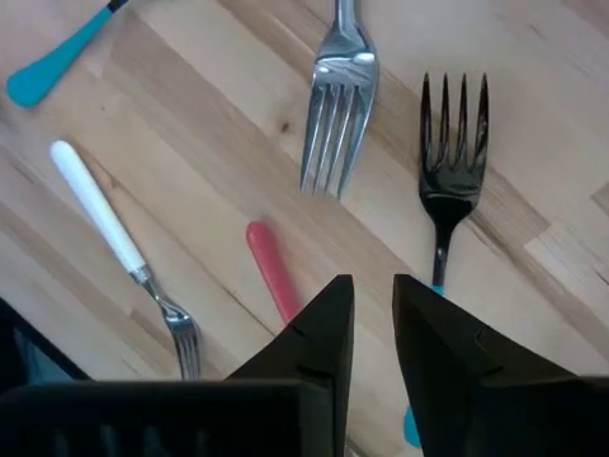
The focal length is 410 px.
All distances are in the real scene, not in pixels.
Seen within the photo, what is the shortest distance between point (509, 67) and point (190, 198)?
6.41 inches

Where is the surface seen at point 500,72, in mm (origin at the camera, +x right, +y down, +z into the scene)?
(70, -55, 140)

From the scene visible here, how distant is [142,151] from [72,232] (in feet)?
0.305

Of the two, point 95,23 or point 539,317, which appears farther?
point 95,23

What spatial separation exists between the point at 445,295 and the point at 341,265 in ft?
0.165

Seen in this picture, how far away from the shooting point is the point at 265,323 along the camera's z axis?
0.776 ft

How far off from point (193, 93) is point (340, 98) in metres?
0.075

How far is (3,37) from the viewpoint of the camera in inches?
9.41

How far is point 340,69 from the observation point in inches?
6.39

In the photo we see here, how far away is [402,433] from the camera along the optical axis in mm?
224

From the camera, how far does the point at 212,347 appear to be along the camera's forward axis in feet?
0.868

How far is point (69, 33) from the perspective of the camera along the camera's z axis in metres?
0.218

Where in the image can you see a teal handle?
(412, 428)

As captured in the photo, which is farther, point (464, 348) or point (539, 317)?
point (539, 317)

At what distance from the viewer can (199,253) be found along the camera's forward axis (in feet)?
0.781

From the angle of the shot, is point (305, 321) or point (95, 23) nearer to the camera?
point (305, 321)

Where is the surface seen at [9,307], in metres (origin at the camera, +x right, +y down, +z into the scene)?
(-0.236, 0.064, 0.353)

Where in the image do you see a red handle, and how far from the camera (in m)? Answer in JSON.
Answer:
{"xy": [270, 269], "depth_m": 0.211}

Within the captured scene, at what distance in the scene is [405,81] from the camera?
0.511 feet
